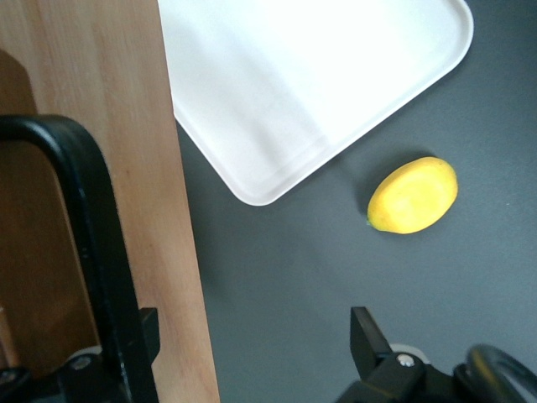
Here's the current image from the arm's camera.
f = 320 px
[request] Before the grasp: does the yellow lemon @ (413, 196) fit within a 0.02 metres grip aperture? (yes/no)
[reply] no
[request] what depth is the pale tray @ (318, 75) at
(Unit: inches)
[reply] 12.1 inches
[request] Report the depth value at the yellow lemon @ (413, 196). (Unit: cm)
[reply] 27.6 centimetres
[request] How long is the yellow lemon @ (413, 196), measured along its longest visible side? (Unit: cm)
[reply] 8.0 centimetres
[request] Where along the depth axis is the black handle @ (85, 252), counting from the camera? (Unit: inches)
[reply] 3.3 inches
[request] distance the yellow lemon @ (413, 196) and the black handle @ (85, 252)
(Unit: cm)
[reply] 25.7 centimetres
